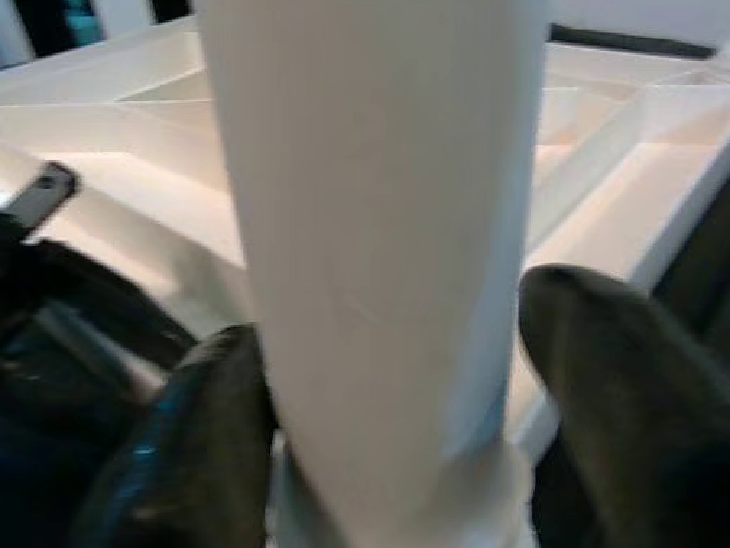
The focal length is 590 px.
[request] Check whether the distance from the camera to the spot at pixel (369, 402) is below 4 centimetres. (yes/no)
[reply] no
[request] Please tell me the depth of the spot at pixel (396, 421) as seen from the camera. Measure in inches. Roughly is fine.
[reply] 3 inches
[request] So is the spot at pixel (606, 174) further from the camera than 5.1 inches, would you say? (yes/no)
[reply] yes
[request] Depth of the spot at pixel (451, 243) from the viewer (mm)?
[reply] 59 millimetres
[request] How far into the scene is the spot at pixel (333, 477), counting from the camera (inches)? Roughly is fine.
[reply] 3 inches
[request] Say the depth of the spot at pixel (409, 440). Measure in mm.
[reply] 71 millimetres
